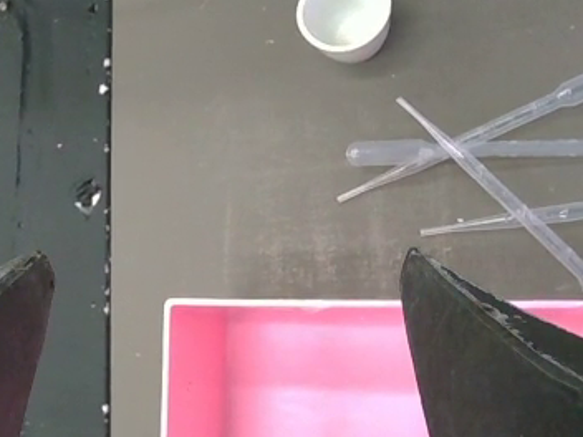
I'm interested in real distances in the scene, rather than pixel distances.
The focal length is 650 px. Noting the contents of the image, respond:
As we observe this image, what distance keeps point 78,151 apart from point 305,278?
0.159 metres

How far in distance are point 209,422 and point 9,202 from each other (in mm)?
187

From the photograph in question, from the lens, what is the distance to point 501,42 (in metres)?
0.329

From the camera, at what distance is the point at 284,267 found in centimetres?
34.0

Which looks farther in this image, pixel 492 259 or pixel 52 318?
pixel 52 318

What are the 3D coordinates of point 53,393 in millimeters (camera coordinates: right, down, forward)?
(-134, 98, 360)

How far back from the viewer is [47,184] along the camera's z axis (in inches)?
15.06

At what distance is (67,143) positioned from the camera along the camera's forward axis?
385 millimetres

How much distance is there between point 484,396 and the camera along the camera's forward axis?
106mm

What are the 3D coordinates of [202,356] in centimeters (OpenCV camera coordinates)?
(-4.2, 6.4, 30.5)

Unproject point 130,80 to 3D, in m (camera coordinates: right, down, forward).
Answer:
(-0.098, -0.084, 0.383)

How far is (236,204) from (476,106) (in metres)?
0.133

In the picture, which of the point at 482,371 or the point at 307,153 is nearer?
the point at 482,371

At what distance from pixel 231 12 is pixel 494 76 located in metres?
0.152

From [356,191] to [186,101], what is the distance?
0.373 feet

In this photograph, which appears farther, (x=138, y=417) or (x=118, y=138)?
(x=118, y=138)

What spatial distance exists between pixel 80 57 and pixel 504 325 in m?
0.353

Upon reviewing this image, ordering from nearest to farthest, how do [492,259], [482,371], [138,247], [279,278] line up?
[482,371] → [492,259] → [279,278] → [138,247]

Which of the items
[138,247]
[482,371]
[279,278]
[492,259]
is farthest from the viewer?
[138,247]

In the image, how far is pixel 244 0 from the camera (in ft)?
1.218

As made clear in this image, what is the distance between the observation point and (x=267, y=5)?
0.367 meters

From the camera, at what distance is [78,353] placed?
14.21 inches

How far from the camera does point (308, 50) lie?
356mm
